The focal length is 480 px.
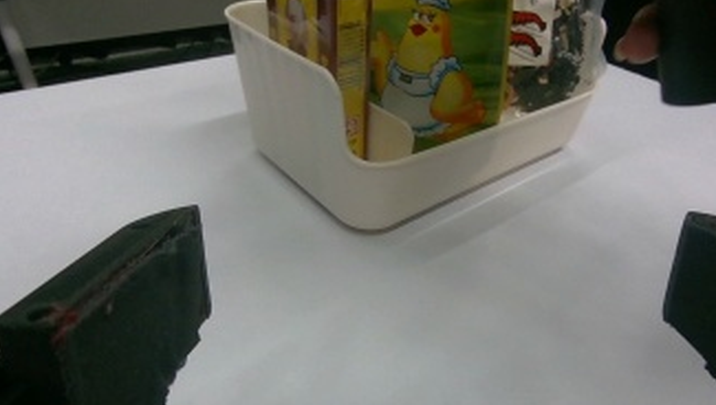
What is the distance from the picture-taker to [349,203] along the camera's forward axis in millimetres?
255

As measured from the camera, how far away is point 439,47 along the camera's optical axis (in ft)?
0.823

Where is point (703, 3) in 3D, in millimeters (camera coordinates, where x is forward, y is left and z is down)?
(136, -103, -60)

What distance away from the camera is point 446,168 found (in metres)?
0.262

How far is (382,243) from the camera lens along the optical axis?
0.262m

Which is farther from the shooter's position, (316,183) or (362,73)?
(316,183)

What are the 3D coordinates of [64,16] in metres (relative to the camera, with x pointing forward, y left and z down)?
(1.494, 0.869, -0.554)

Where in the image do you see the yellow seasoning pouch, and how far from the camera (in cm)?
(443, 47), 25.0 cm

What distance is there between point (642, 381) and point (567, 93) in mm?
199

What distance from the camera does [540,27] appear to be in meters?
0.305

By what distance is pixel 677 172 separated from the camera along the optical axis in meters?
0.340

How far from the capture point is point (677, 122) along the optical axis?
0.411 metres

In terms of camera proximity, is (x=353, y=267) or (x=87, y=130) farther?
(x=87, y=130)

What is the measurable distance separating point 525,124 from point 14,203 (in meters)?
0.296

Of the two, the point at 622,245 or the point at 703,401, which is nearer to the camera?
the point at 703,401

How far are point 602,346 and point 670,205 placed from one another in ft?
0.490

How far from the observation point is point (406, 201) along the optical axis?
10.16 inches

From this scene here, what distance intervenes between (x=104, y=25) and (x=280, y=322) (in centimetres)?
166.8

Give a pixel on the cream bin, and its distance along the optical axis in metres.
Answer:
(309, 135), 0.253 metres
